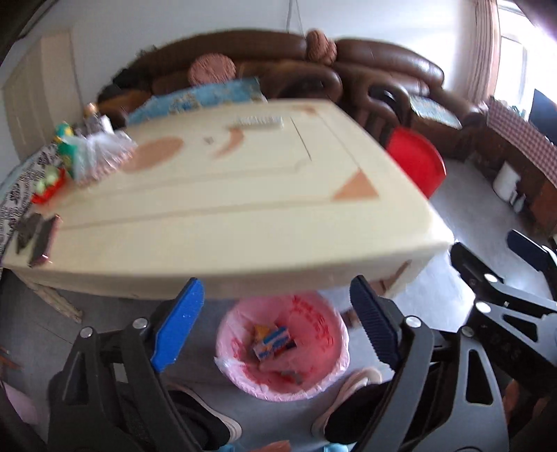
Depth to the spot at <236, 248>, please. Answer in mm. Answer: 292mm
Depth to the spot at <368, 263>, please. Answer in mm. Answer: 287mm
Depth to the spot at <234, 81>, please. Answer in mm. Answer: 1260mm
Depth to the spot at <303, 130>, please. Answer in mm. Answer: 571mm
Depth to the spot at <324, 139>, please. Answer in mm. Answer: 529mm
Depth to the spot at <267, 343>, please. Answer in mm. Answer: 501mm
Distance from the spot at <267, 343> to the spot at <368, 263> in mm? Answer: 371mm
